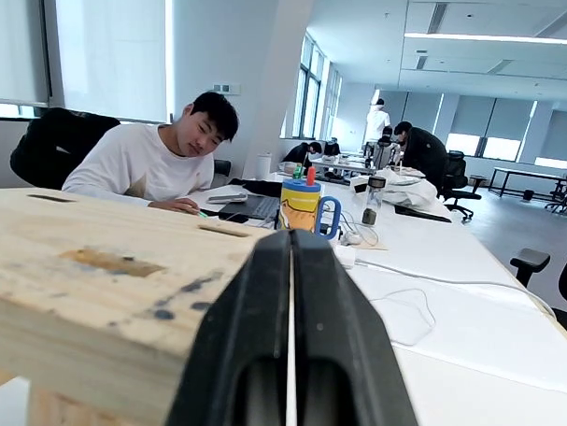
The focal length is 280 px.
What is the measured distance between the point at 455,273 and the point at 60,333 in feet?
2.734

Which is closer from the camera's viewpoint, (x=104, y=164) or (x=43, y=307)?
(x=43, y=307)

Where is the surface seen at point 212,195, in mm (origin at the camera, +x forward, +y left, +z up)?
(1268, 317, 76)

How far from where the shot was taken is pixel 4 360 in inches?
3.54

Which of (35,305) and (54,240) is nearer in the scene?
(35,305)

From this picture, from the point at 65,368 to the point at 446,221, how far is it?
56.65 inches

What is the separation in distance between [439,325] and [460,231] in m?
0.792

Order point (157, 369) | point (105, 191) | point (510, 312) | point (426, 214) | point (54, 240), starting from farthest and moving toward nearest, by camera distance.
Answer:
point (426, 214) > point (105, 191) > point (510, 312) > point (54, 240) > point (157, 369)

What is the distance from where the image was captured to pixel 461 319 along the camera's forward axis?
527 millimetres

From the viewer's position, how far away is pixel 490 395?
1.173 ft

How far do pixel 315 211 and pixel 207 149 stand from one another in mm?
652

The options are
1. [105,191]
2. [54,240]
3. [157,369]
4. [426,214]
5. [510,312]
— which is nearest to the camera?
[157,369]

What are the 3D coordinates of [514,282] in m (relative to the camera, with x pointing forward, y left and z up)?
(0.714, -0.586, -0.177)

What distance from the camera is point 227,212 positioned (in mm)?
1025

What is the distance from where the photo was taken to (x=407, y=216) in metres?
1.310

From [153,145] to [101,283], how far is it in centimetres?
104.3

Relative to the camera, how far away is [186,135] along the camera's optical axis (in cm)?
105.3

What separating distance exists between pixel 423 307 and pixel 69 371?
23.60 inches

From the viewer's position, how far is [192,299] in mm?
91

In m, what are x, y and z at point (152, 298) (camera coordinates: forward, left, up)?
(0.091, 0.042, -0.028)

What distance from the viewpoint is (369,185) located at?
106.3 centimetres

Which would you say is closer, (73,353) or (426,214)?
(73,353)

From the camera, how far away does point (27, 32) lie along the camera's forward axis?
5.232ft
